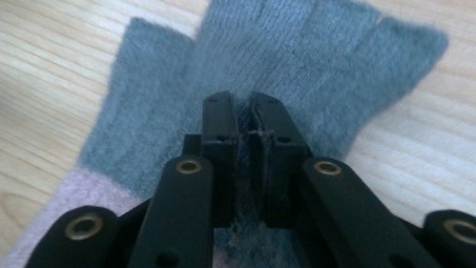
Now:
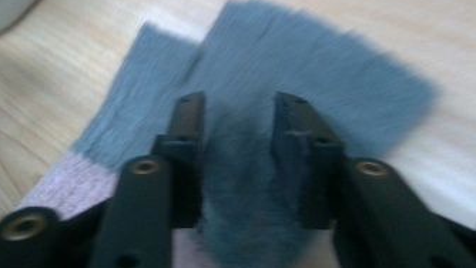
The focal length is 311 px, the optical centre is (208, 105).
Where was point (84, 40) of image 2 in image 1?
[41, 33]
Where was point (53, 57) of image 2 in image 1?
[4, 56]
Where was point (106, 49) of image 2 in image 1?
[67, 41]
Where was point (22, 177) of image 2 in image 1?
out of view
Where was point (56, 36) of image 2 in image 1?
[5, 32]
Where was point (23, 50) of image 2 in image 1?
out of view
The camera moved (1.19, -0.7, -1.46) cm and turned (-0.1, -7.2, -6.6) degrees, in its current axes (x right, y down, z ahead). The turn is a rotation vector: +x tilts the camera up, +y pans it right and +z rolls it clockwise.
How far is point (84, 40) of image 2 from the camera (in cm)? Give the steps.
Match in image 1: (41, 33)
Lens distortion: small
Corrected for the turn = (41, 33) rotated by (0.1, 7.2, 6.6) degrees = (97, 21)
Disparity in y = 21 - 40 = -19 px
Pixels from centre = 21 - 105 = -84 px
Depth = (focal length · move down - pixels from centre · move ahead) / disparity = (311 · (-0.7) - (-84) · (-1.46)) / (-19) = (-217.7 - 122.64) / (-19) = -340.34 / (-19) = 17.9 cm
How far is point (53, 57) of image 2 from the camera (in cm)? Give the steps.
Match in image 1: (4, 56)
Lens distortion: small
Corrected for the turn = (4, 56) rotated by (0.1, 7.2, 6.6) degrees = (62, 39)
Disparity in y = 39 - 57 = -18 px
Pixels from centre = 39 - 105 = -66 px
Depth = (focal length · move down - pixels from centre · move ahead) / disparity = (311 · (-0.7) - (-66) · (-1.46)) / (-18) = (-217.7 - 96.36) / (-18) = -314.06 / (-18) = 17.4 cm
